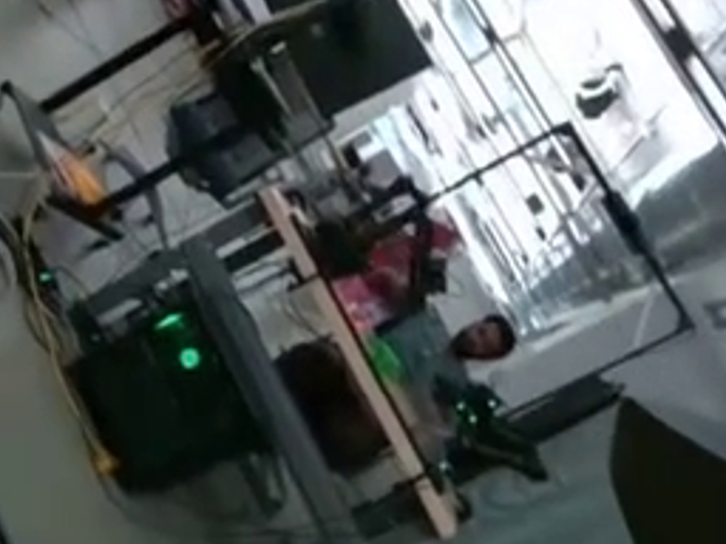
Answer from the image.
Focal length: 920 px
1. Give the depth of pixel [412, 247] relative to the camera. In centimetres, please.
About 346.4 centimetres.
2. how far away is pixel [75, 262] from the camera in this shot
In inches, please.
About 135.4 inches.
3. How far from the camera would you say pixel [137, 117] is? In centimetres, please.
About 373.6 centimetres.
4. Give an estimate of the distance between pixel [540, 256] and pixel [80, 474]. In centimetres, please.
About 244.4 centimetres.
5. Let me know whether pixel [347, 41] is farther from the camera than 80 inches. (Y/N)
Y.
